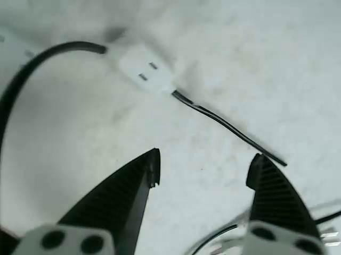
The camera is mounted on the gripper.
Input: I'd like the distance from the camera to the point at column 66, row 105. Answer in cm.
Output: 22.6 centimeters.
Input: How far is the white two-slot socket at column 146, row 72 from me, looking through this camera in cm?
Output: 21.9 centimeters.
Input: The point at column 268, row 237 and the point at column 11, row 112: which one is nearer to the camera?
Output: The point at column 268, row 237.
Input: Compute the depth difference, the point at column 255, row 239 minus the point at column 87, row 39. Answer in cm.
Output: -13.7 centimeters.
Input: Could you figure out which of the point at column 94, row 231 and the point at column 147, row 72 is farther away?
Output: The point at column 147, row 72.
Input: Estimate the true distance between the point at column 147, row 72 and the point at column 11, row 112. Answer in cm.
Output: 13.2 centimeters.
